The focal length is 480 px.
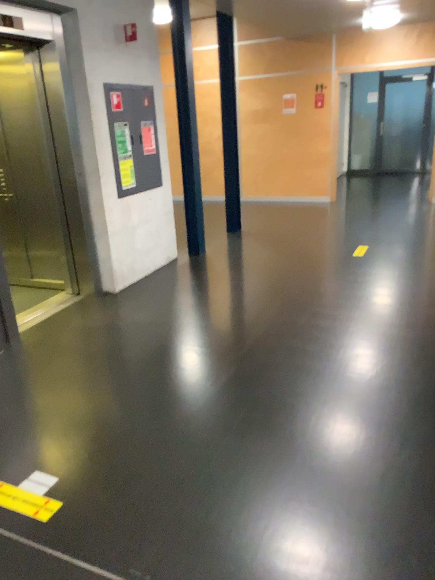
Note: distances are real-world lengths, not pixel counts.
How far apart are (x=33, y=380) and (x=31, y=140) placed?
90.0 inches

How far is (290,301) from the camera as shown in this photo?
3.95 meters

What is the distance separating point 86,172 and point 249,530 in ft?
10.4

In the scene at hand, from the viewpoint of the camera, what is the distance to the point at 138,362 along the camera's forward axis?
3107mm

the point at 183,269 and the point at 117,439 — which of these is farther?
the point at 183,269

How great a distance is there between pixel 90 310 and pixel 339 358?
213 centimetres

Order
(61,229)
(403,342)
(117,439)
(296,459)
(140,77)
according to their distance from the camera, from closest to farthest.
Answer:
1. (296,459)
2. (117,439)
3. (403,342)
4. (61,229)
5. (140,77)

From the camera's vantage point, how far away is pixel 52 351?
3.33 metres

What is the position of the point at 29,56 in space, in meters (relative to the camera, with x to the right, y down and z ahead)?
(-1.48, -1.80, 3.77)

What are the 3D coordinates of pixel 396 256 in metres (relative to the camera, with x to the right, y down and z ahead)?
(1.83, -0.28, 4.83)

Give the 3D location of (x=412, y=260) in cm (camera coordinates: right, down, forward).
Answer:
(192, -23, 466)

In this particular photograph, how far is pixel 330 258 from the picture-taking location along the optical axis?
4.94 m

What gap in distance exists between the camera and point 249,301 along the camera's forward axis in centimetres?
400

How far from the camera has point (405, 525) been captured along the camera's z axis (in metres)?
1.77

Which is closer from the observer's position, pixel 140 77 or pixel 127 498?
pixel 127 498

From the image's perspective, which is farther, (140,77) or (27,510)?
(140,77)

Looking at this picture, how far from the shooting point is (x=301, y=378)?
2.81 metres

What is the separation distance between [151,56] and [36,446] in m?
3.80

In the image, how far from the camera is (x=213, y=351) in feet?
10.5

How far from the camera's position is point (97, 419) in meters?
2.53

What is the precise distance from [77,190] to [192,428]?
251 cm

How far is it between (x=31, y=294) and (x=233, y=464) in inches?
117

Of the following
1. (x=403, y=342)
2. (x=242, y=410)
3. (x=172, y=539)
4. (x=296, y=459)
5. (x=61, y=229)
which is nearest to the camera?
(x=172, y=539)
